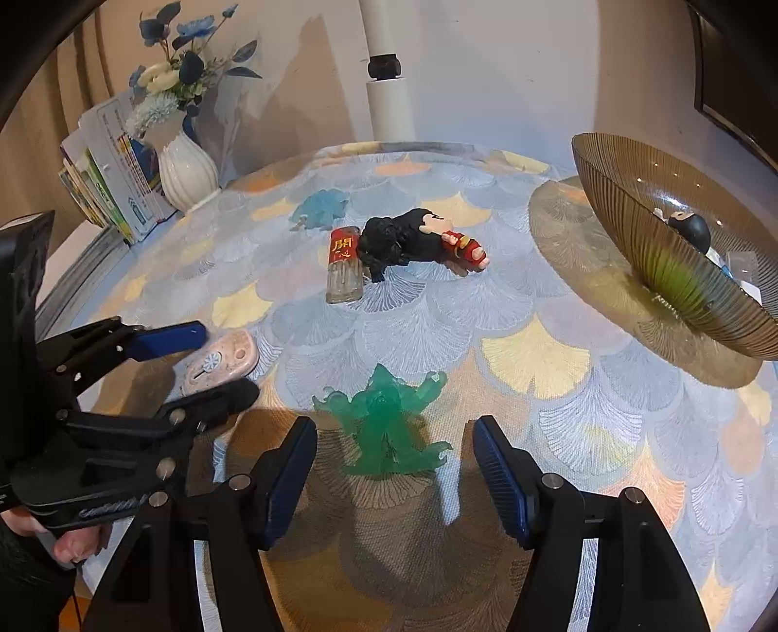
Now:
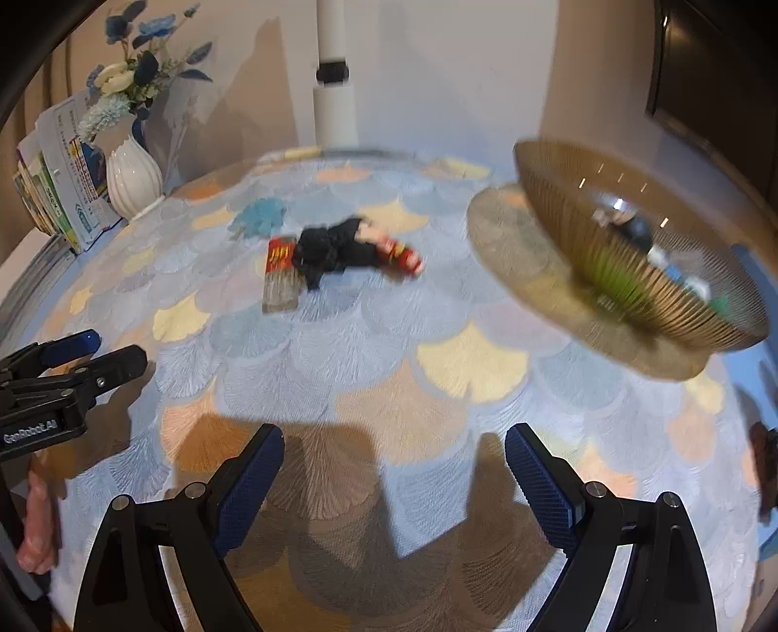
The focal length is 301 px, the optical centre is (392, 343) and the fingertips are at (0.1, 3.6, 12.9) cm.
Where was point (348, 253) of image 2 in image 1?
[413, 244]
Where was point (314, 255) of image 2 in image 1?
[379, 246]
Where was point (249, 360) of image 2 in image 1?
[312, 348]
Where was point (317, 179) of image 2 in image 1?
[377, 172]
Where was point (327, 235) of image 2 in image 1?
[393, 226]
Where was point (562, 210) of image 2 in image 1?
[622, 205]
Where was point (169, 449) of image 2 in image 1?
[225, 433]
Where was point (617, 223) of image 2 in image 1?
[677, 219]
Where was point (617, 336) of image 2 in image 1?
[676, 338]
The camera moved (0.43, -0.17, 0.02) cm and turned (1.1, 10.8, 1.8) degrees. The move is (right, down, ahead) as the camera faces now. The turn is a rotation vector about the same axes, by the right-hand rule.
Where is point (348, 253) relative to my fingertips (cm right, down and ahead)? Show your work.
In image 1: (413, 244)
Lens distortion: small
Without the rotation = (413, 244) rotated by (-1.1, -10.8, -1.8) degrees = (353, 250)
Shift in x = 353 - 348 = 5 px, too small to triangulate
Estimated depth ≈ 17.6 cm
Right of the camera ≈ -2.6 cm
Down from the camera ≈ -5.5 cm
Offset = (right, down, depth) - fingertips = (-2.6, -5.5, 17.6) - (0.1, 3.6, 12.9) = (-2.7, -9.1, 4.7) cm
Between the fingers? no
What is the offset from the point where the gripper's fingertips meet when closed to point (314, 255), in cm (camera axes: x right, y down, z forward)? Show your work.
In image 1: (379, 246)
Lens distortion: small
Without the rotation = (379, 246) rotated by (-1.1, -10.8, -1.8) degrees = (318, 251)
Shift in x = 318 - 314 = 4 px, too small to triangulate
Estimated depth ≈ 16.8 cm
Right of the camera ≈ -4.6 cm
Down from the camera ≈ -5.2 cm
Offset = (right, down, depth) - fingertips = (-4.6, -5.2, 16.8) - (0.1, 3.6, 12.9) = (-4.7, -8.8, 3.9) cm
Between the fingers? no
